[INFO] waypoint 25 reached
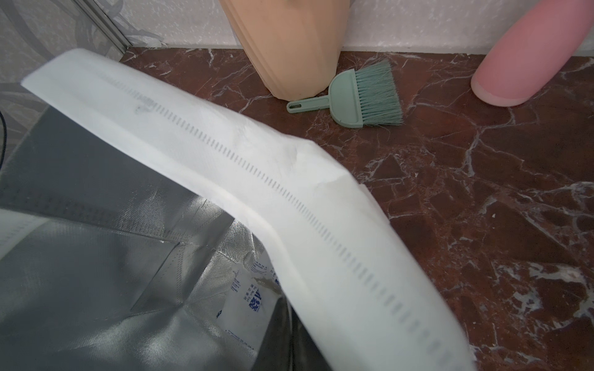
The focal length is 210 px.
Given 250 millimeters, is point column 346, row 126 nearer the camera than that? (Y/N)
N
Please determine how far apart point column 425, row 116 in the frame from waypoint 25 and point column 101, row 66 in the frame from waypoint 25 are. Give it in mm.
404
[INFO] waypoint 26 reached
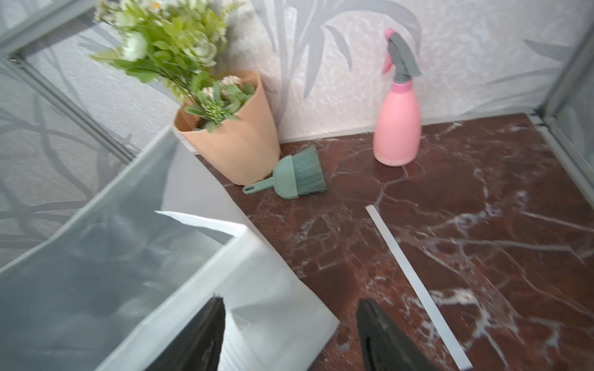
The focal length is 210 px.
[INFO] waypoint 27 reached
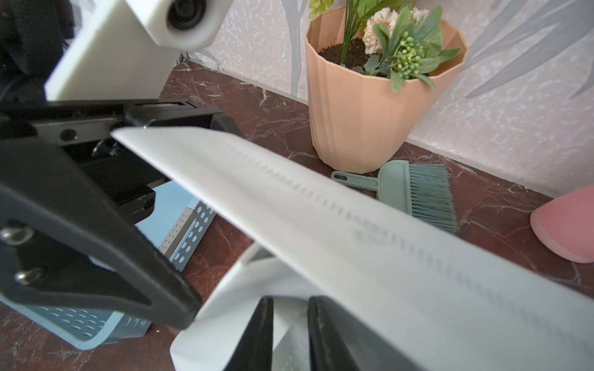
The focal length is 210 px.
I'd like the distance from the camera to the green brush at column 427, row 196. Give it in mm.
342
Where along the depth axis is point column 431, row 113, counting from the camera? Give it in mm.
400
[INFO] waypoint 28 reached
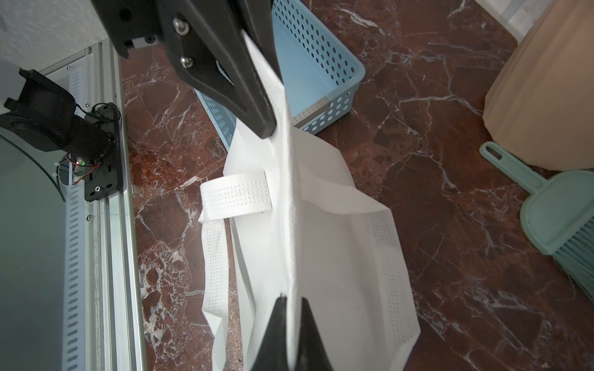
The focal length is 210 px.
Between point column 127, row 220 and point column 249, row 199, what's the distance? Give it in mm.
354
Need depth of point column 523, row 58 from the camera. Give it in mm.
230
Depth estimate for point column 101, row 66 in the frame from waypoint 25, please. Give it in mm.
98
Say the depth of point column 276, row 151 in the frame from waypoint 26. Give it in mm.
507
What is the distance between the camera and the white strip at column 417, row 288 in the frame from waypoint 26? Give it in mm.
297
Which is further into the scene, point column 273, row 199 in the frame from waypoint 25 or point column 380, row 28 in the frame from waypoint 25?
point column 380, row 28 in the frame from waypoint 25
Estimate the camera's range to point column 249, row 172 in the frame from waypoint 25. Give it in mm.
91
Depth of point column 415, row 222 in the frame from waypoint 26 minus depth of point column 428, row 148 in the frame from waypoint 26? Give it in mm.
-74
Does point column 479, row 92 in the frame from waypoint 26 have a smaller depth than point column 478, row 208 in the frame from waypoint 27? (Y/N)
N
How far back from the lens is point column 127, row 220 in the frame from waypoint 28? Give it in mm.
364
